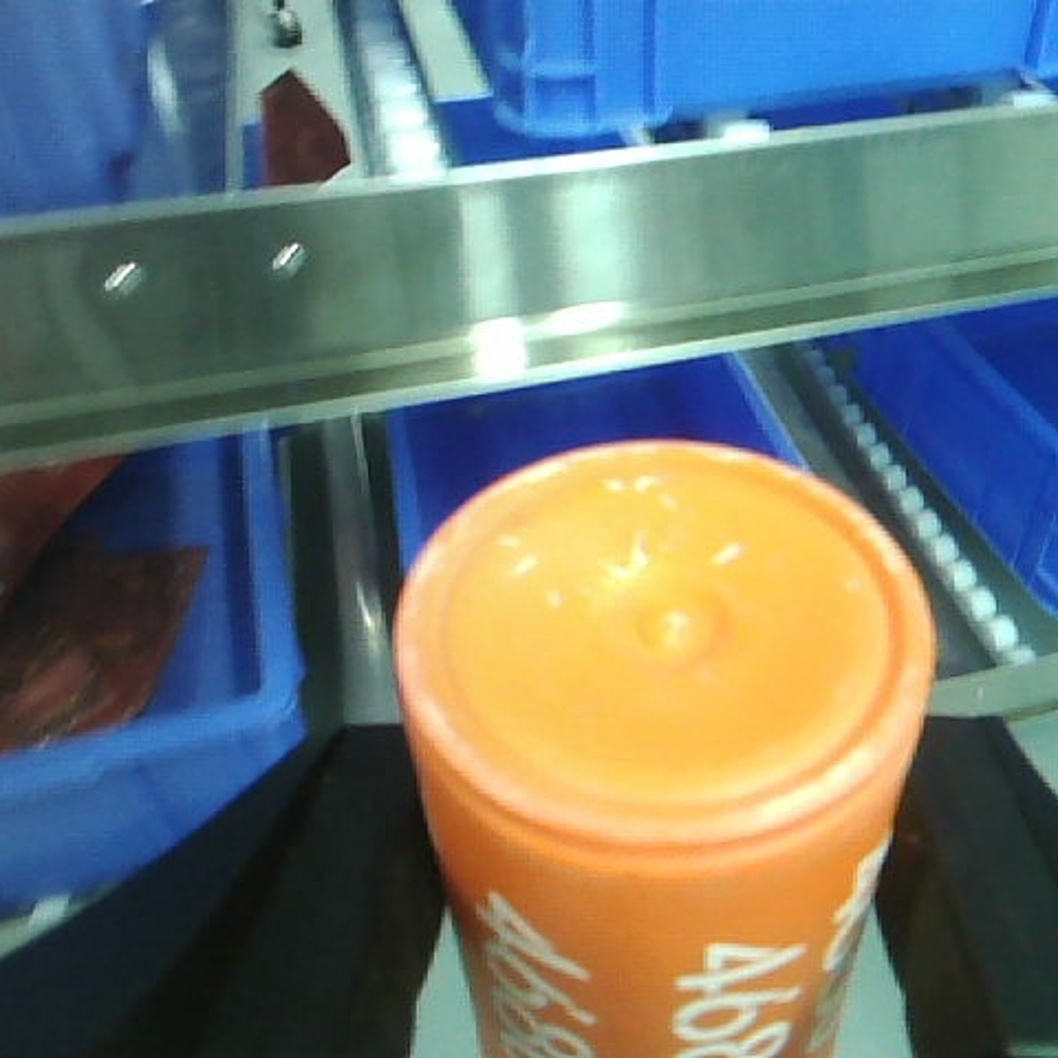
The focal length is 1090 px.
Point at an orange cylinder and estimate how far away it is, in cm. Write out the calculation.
Pixel: (664, 642)
Opposite edges: (411, 749), (915, 749)
Apparent size = 915 - 411 = 504 px
Real size ≈ 4.2 cm
Distance = focal length × real size / apparent size = 1090 × 4.2 / 504 = 9.1 cm
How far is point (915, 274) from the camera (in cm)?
51.4
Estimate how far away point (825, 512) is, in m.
0.105
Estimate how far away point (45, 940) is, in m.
0.077
